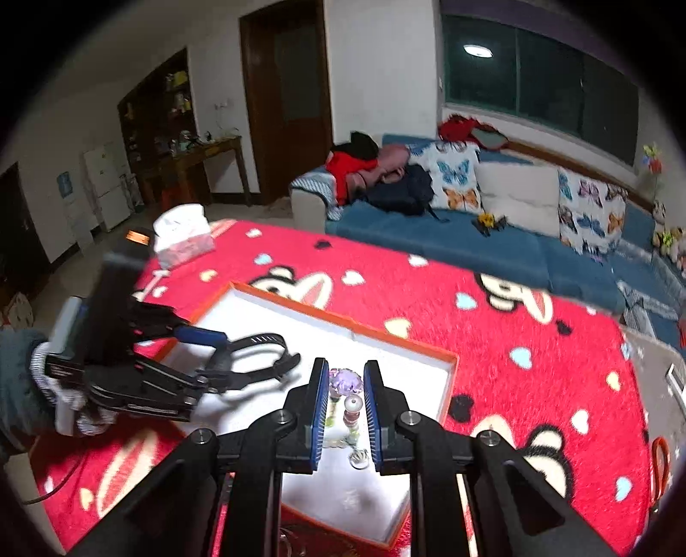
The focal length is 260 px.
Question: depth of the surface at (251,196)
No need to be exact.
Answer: 2.56 metres

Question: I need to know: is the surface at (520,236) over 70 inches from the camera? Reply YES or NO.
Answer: NO

